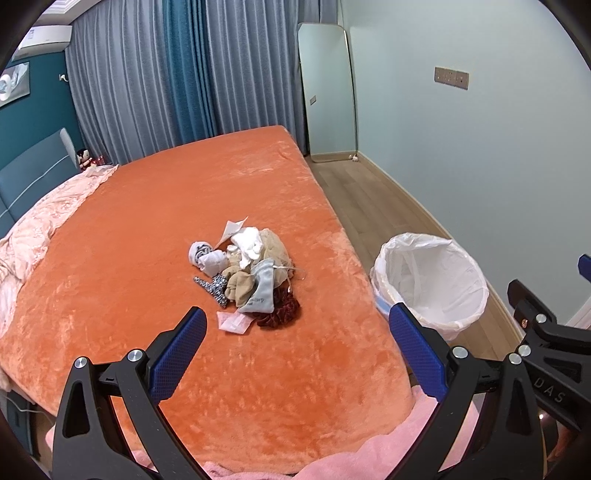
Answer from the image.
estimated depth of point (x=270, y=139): 1.23 metres
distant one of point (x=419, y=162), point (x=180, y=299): point (x=419, y=162)
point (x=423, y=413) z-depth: 0.22 metres
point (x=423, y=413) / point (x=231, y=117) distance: 2.22 metres
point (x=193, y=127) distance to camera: 1.77 metres
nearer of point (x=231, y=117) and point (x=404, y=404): point (x=404, y=404)
